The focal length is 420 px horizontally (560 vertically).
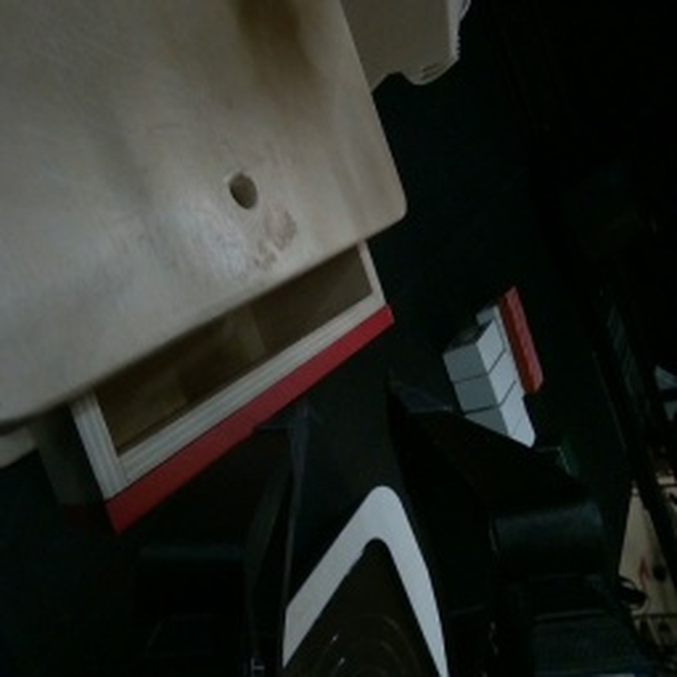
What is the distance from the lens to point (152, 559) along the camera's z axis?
6.9 centimetres
